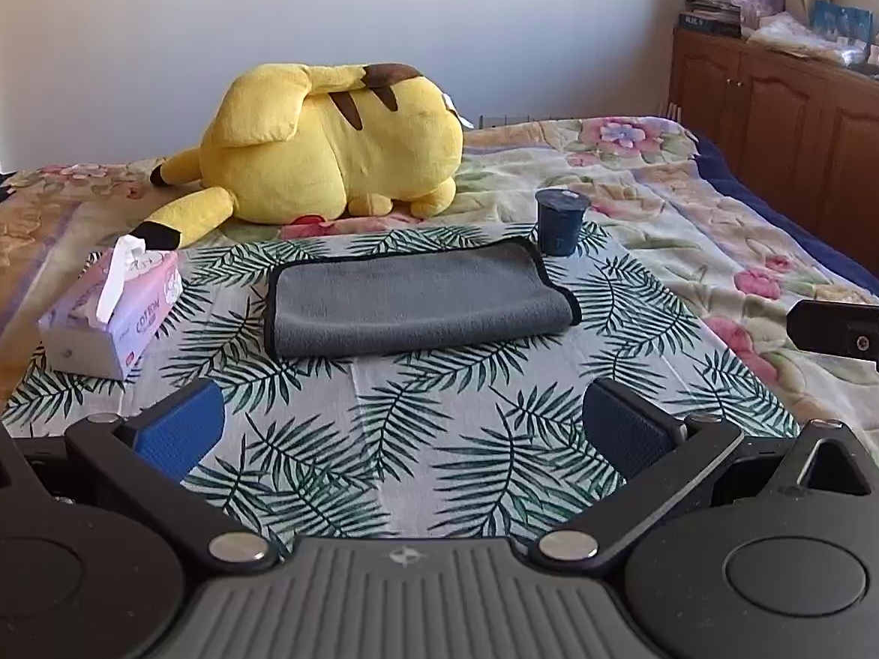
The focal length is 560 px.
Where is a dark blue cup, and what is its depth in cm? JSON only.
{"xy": [562, 210], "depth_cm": 61.8}
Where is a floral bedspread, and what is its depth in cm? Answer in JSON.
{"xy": [716, 240], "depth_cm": 72.7}
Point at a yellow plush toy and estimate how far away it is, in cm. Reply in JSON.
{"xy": [295, 142], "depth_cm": 72.1}
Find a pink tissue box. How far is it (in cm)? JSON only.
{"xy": [79, 348], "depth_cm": 41.8}
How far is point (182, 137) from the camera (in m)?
1.67
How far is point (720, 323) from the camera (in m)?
0.55
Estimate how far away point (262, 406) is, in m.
0.41
